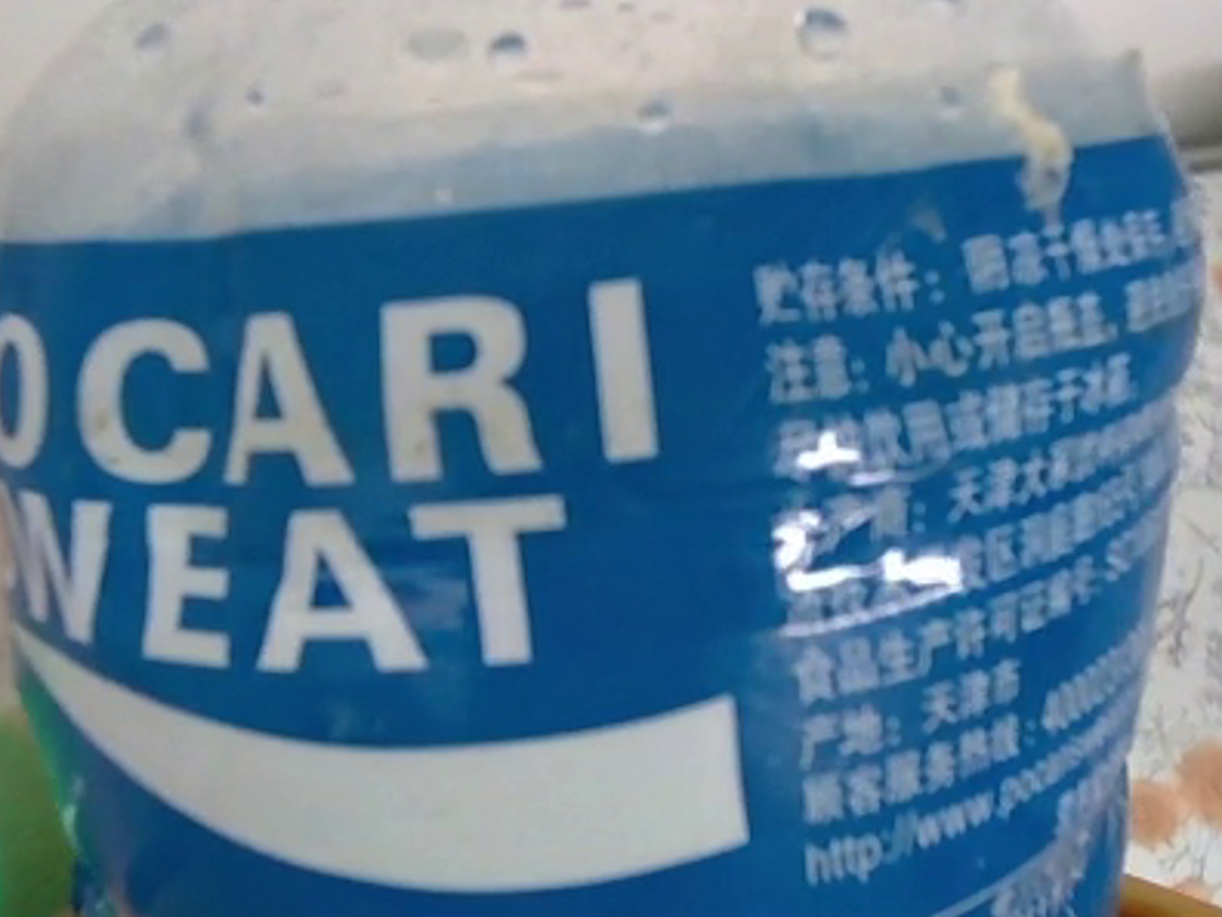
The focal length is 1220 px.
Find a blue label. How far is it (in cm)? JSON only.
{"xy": [584, 628], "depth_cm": 4.8}
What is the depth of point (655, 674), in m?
0.05
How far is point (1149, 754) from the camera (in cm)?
54.0
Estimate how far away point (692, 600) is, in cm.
4.9
